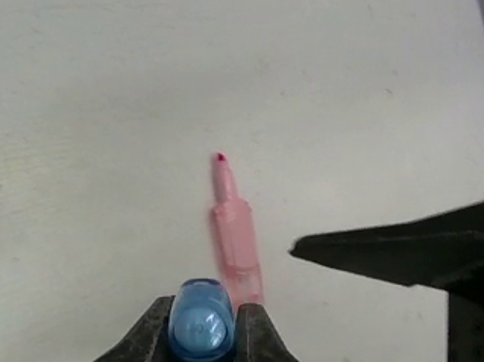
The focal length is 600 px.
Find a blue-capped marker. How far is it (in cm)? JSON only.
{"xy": [202, 317], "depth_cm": 12.2}
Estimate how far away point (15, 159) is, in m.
0.314
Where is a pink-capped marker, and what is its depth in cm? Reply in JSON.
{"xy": [235, 235], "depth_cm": 38.4}
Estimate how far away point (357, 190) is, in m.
0.478
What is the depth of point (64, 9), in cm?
33.8
